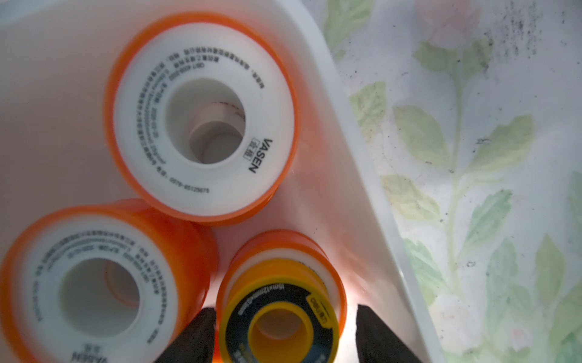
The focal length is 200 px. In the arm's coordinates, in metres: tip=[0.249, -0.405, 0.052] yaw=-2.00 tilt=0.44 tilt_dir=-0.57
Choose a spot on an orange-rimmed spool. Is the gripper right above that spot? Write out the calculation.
Orange-rimmed spool: pixel (215, 66)
Where the gripper would land: (280, 274)
Offset right in the picture ≈ -0.026 m
Offset up in the picture ≈ 0.093 m
Picture right, in the arm's axes = (cos(yaw), sin(yaw)) = (cos(-2.00), sin(-2.00)) = (-0.416, -0.909)
Picture up, in the arm's axes = (-sin(yaw), cos(yaw)) = (0.909, -0.416)
Move = offset right * picture right + offset up * picture up = -0.026 * (-0.416, -0.909) + 0.093 * (0.909, -0.416) = (0.095, -0.015) m
New position = tip + move = (0.249, -0.405) + (0.095, -0.015) = (0.344, -0.420) m
Distance to move = sqrt(0.095^2 + (-0.015)^2) = 0.096 m
Lined up (within 0.02 m)? 0.096 >= 0.02, so no
